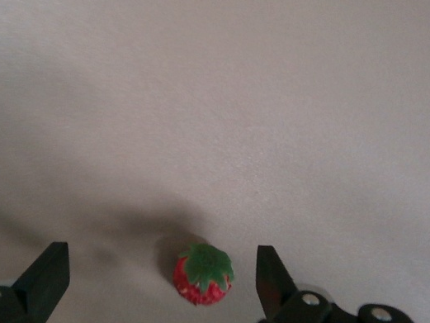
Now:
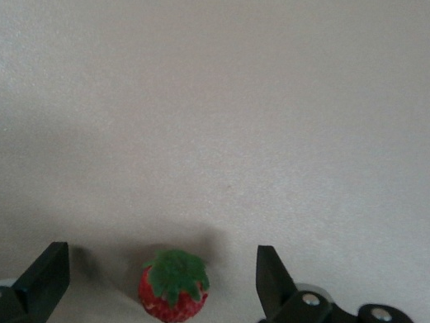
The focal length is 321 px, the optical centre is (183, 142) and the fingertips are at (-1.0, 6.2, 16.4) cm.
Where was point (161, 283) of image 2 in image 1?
[196, 273]
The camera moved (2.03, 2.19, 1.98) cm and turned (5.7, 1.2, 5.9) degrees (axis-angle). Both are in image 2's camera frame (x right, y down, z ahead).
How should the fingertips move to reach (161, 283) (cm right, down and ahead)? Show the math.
In image 1: (196, 273)
Lens distortion: small
Without the rotation = (196, 273) rotated by (-5.7, -1.2, -5.9) degrees = (205, 310)
Shift in x = 205 - 161 = 44 px
Pixels from centre = 205 - 183 = 22 px
Depth = (focal length * move right - pixels from centre * move ahead) / shift = (321 * 2.03 - 22 * 1.98) / 44 = (651.63 - 43.56) / 44 = 608.07 / 44 = 13.8 cm
Right of the camera = (x - centre x) * depth / focal length = (161 - 183) * 13.8 / 321 = -0.9 cm
Down from the camera = (y - centre y) * depth / focal length = (283 - 142) * 13.8 / 321 = 6.1 cm
Offset = (right, down, depth) - fingertips = (-0.9, 6.1, 13.8) - (-1.0, 6.2, 16.4) = (0.1, -0.1, -2.6) cm
Between the fingers? maybe
